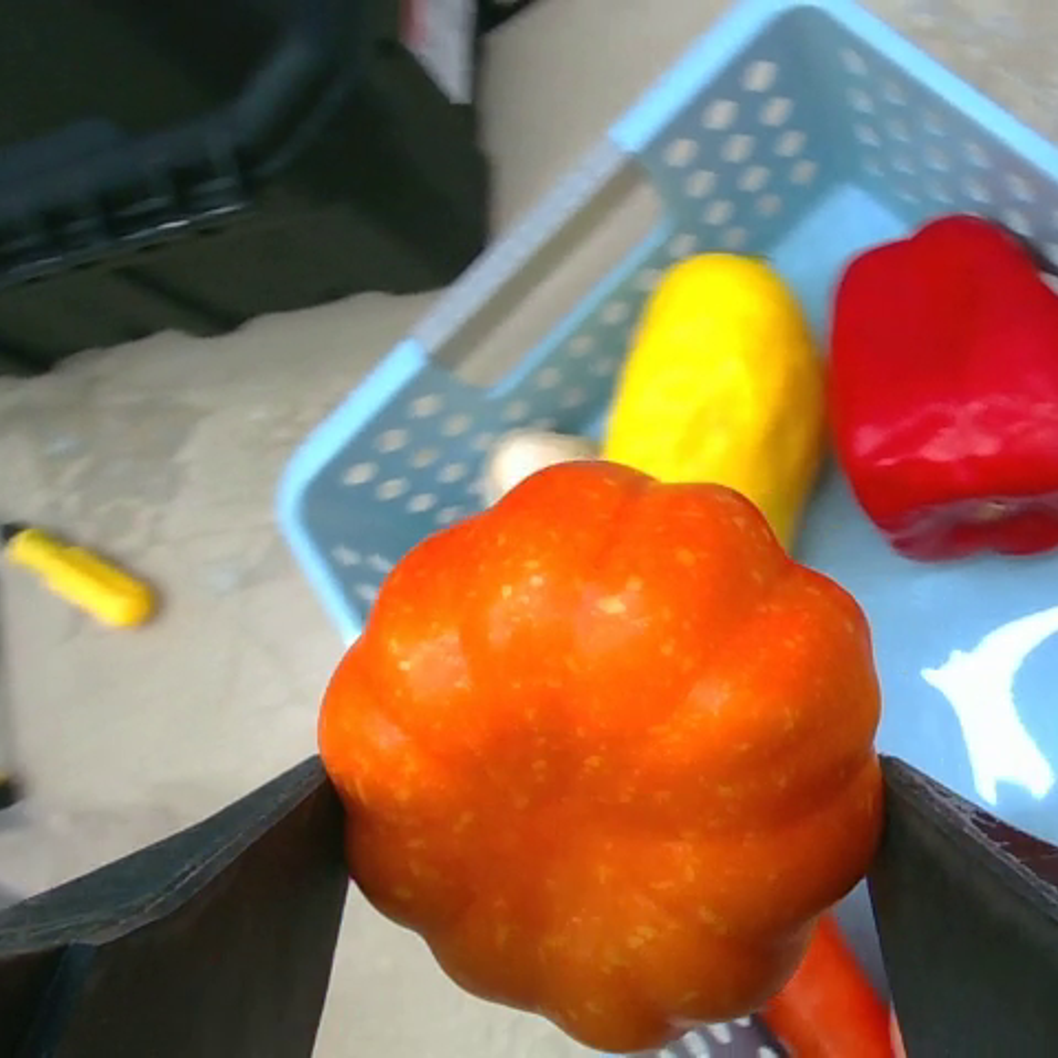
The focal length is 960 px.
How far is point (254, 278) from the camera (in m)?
0.368
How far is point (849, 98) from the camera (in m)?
0.269
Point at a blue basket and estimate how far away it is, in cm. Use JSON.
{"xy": [805, 137], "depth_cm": 29.0}
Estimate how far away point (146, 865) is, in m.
0.092
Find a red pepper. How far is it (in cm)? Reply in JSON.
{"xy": [975, 391], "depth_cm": 22.4}
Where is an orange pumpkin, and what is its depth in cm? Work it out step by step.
Position in the image: (598, 721)
Endpoints: (404, 558), (810, 933)
Apparent size = √((810 − 404)² + (933 − 558)²) = 553 px
Actual size ≈ 6.9 cm
Depth = focal length × actual size ÷ apparent size = 960 × 6.9 ÷ 553 = 12.0 cm
